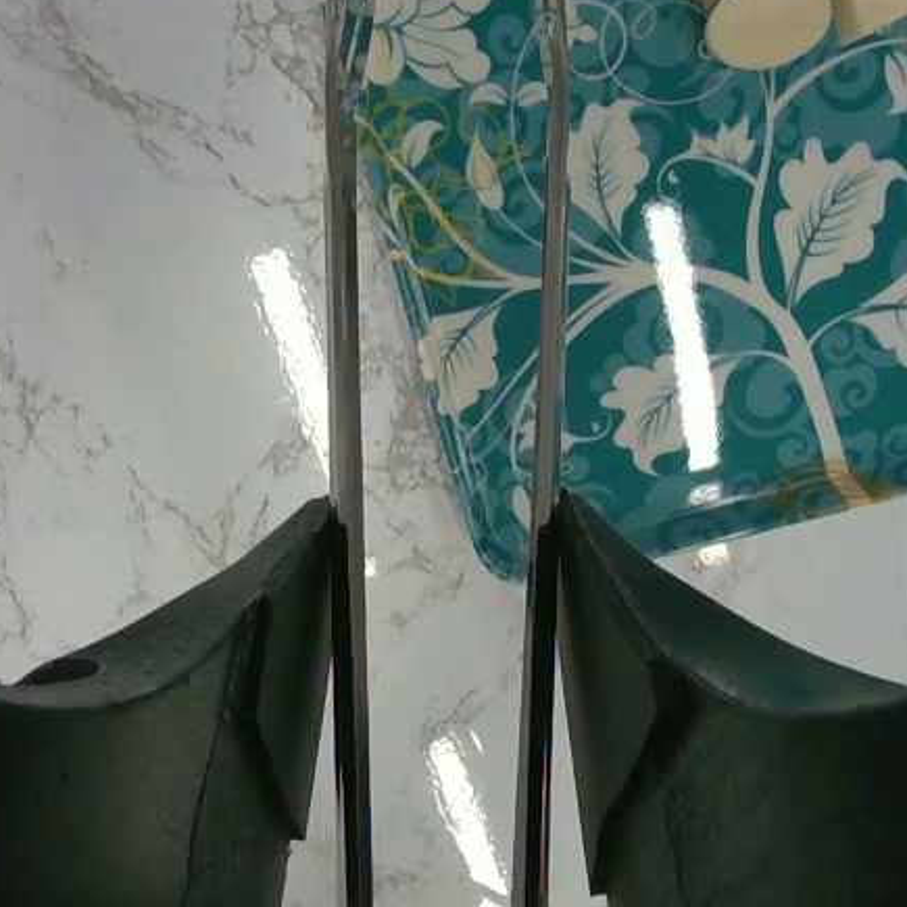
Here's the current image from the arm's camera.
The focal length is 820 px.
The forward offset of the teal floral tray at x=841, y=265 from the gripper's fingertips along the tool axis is 15 cm.
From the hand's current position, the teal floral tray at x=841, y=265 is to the right.
